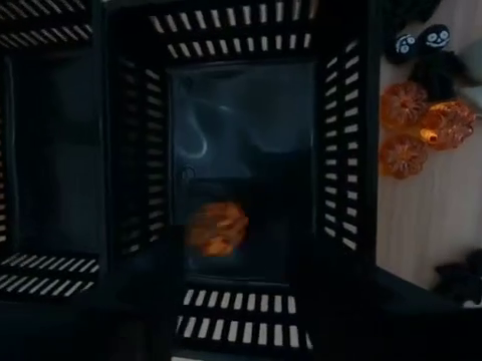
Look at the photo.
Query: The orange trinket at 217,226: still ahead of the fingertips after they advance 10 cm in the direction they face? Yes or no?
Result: no
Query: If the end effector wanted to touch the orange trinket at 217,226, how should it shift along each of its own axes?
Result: 0.3 cm left / 2.8 cm down / 6.0 cm forward
